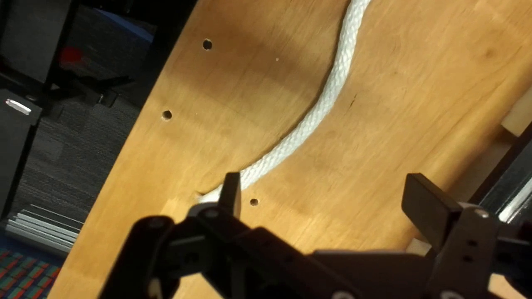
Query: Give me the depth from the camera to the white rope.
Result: 28.0 cm, roughly.
